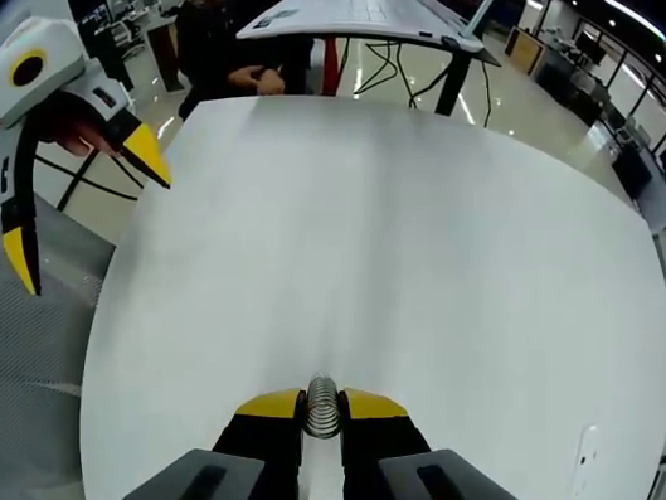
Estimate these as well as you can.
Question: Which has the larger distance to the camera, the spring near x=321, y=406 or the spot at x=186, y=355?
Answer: the spot at x=186, y=355

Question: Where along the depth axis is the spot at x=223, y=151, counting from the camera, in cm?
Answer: 29.4 cm

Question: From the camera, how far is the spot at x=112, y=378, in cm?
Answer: 16.4 cm

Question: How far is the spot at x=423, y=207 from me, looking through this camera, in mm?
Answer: 266 mm

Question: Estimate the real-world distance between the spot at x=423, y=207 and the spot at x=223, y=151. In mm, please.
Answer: 241 mm

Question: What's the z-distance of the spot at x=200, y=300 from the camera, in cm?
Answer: 20.8 cm

